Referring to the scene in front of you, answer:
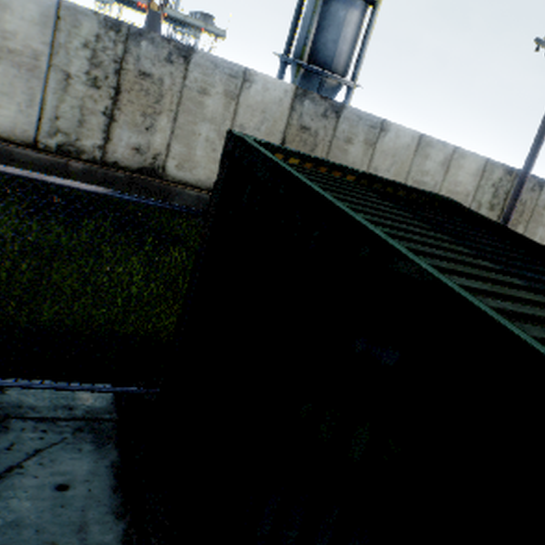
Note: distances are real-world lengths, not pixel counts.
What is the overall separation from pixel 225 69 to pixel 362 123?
3.57m

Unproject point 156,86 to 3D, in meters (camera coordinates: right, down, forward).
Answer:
(-2.27, -3.93, 13.70)

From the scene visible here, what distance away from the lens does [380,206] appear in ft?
15.8

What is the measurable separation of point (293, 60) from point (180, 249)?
22.9 m

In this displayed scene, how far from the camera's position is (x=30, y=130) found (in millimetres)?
13434

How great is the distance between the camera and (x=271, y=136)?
14.7 m

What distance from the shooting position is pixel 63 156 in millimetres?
13754

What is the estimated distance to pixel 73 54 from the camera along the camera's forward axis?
1312 centimetres

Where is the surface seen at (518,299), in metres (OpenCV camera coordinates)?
(1.37, 0.15, 3.09)

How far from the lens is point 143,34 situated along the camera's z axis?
13290 mm

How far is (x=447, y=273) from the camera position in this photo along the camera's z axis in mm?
3234

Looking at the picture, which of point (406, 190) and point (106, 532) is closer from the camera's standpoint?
point (106, 532)

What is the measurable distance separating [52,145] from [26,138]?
1.51 ft

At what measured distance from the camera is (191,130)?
14216 millimetres

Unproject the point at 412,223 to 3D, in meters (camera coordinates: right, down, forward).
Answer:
(1.10, -0.38, 4.49)

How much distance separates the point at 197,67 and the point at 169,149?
73.7 inches

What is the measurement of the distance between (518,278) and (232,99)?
11508 mm

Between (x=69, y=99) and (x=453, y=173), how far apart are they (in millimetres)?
9631

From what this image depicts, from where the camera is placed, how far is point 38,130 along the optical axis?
44.2 ft
